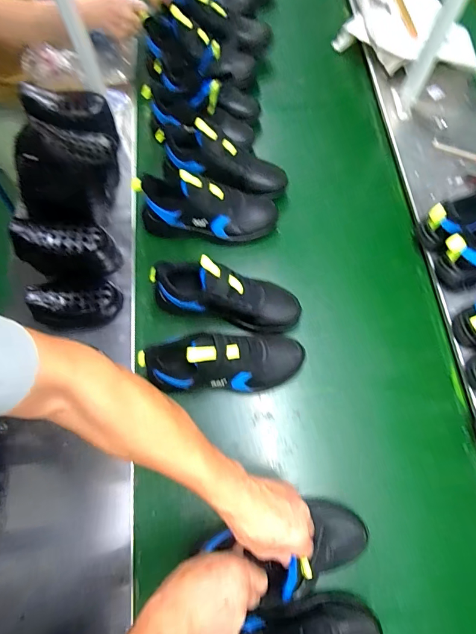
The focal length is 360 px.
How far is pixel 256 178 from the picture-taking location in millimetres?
716

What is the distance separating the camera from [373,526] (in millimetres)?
568

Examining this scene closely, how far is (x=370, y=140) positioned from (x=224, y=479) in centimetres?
81.6

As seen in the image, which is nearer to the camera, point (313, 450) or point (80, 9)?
point (313, 450)

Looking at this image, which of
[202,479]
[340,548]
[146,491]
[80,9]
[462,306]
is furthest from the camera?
[80,9]

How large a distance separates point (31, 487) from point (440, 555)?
66.5 centimetres

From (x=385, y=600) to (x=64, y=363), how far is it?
0.580 metres

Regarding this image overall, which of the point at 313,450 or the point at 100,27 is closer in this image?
the point at 313,450

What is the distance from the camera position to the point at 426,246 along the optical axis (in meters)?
0.688

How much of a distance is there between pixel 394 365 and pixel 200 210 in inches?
18.25

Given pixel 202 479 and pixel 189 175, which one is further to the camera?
pixel 189 175

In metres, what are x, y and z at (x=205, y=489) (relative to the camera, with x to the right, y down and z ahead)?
(-0.034, 0.179, 0.368)

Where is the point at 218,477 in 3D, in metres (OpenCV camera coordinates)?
(-0.021, 0.169, 0.375)

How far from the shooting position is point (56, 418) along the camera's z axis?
1.068 ft

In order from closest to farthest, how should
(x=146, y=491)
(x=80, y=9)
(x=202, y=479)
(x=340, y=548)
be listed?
(x=202, y=479) → (x=340, y=548) → (x=146, y=491) → (x=80, y=9)

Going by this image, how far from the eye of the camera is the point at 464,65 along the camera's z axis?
0.772 metres

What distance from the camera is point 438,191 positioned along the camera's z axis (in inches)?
29.60

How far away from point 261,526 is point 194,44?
0.998m

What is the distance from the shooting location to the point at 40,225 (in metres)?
0.560

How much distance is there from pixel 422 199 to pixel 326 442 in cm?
55.0

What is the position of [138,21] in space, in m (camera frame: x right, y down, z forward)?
(-0.229, -0.682, 0.820)

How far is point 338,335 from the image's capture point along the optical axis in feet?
2.196

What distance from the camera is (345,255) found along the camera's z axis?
28.80 inches
